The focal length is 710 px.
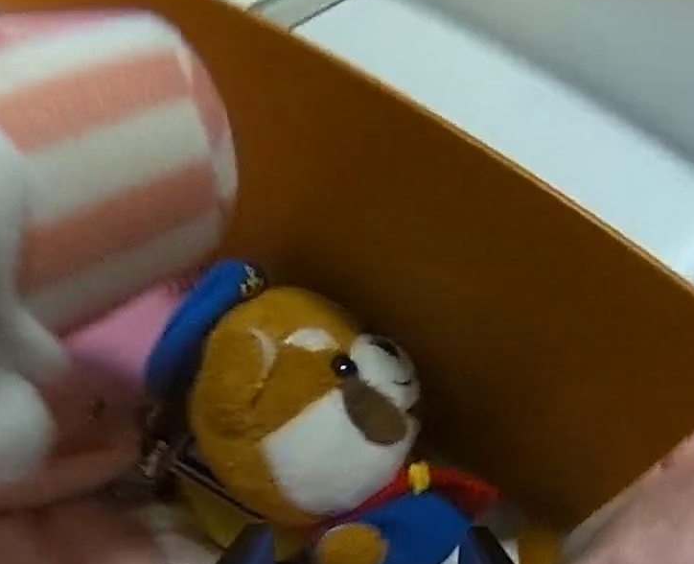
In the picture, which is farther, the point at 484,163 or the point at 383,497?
the point at 383,497

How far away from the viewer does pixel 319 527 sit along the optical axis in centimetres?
16.9

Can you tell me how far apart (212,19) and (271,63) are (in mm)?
21

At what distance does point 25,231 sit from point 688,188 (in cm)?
29.5

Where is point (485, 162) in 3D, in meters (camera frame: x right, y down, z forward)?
(0.028, -0.024, 0.141)

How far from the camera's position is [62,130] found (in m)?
0.093

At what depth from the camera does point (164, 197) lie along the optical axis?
4.24 inches

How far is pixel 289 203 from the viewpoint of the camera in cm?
19.2

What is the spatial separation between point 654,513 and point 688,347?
0.078 m

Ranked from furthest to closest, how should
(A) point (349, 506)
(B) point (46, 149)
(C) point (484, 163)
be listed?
(A) point (349, 506), (C) point (484, 163), (B) point (46, 149)

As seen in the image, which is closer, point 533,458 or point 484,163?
point 484,163

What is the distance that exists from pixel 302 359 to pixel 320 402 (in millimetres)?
11

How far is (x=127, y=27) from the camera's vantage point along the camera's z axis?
0.357 ft

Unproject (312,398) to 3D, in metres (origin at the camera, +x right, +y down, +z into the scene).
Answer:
(-0.008, 0.028, 0.167)

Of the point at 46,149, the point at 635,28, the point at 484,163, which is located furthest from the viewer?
the point at 635,28

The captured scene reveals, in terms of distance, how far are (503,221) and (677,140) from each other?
21.5 cm

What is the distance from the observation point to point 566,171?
0.300m

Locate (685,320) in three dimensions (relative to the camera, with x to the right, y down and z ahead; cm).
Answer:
(6.7, 0.6, 12.9)

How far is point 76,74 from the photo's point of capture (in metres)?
0.098

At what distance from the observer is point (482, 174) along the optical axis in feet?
0.469

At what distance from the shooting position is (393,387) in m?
0.176

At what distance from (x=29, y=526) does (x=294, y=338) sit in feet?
0.321

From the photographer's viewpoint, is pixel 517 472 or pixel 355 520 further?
pixel 517 472
